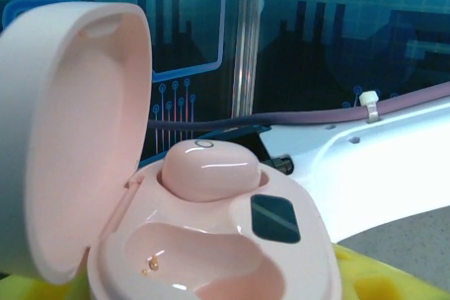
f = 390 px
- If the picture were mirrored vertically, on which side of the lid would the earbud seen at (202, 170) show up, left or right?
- right
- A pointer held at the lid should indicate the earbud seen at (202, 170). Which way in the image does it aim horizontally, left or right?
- right
